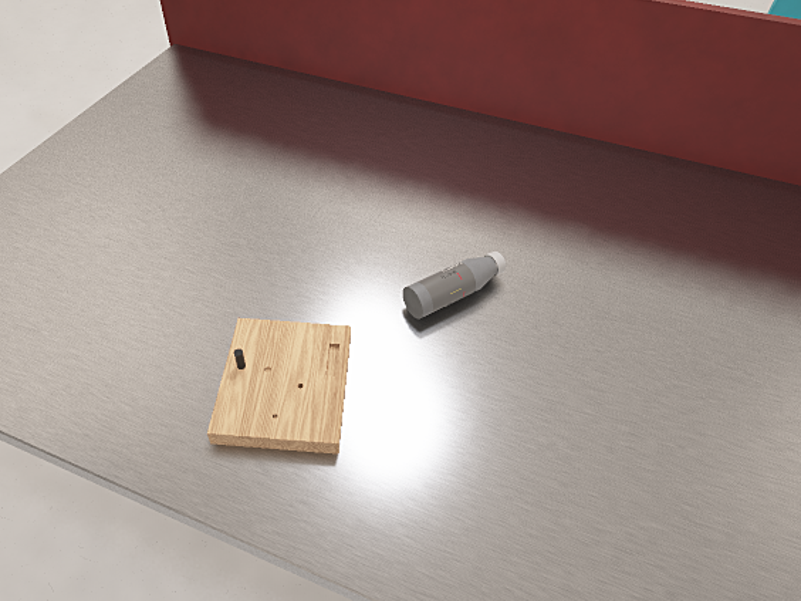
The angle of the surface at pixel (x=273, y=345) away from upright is 90 degrees.
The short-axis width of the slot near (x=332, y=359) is 1 cm.
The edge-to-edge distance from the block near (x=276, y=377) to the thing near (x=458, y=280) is 8 cm.
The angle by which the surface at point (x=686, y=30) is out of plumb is 0 degrees.
